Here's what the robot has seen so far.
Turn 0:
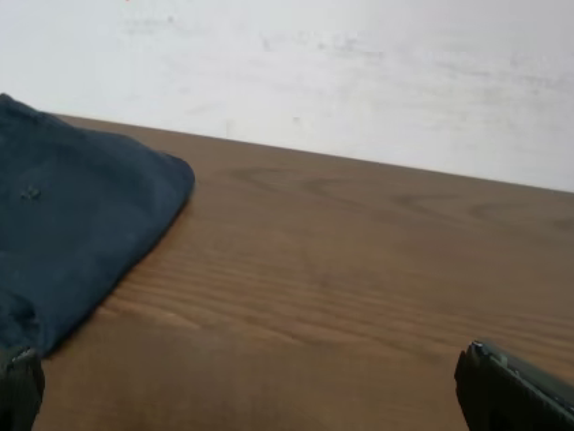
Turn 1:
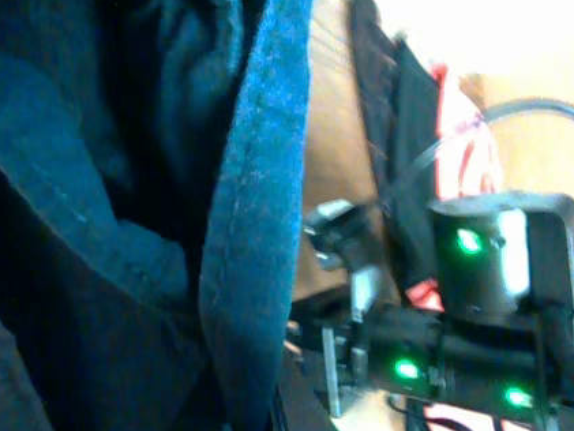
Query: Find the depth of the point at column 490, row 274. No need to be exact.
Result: 22 centimeters
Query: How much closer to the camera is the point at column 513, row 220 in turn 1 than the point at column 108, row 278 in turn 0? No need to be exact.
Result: 10 centimeters
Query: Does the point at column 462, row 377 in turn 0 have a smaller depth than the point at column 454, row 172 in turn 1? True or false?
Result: True
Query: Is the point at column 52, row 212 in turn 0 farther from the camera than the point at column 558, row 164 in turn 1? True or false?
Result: False
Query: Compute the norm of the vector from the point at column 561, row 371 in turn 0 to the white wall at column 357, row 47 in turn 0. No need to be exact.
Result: 40 centimeters
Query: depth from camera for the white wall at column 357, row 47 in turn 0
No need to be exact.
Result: 55 centimeters
